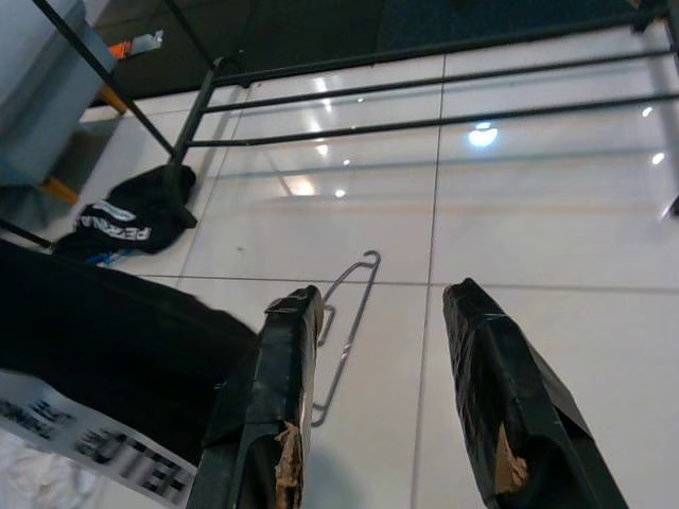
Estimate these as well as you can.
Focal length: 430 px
Any idea how far pixel (393, 422) is from pixel (158, 466) in m?
0.462 m.

Say the depth of pixel (132, 410). Report lengths in m.
0.279 m.

How far is pixel (406, 134) from pixel (379, 212) in m?
0.225 m.

From the camera, how far is pixel (420, 275) in m?
0.799 m.

Kindly provide the distance between pixel (517, 108) and pixel (420, 275). Report lengths in m.
0.449 m.

How far away from the viewer does pixel (379, 212) sit in m?
0.896 m.

For my depth test, please say which of pixel (393, 422) and pixel (517, 108) is the farther object.
Pixel (517, 108).

